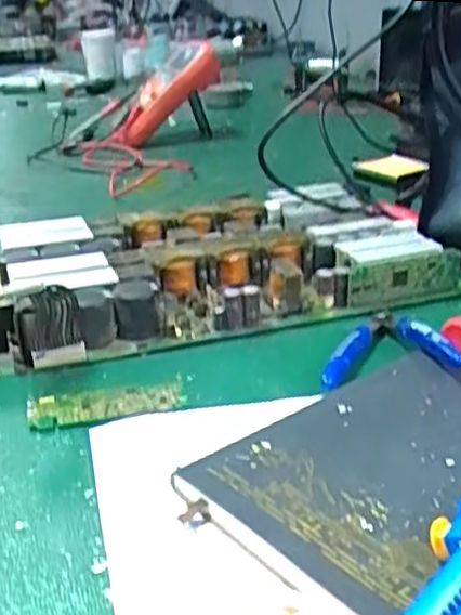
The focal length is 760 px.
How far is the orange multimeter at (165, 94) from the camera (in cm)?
104.0
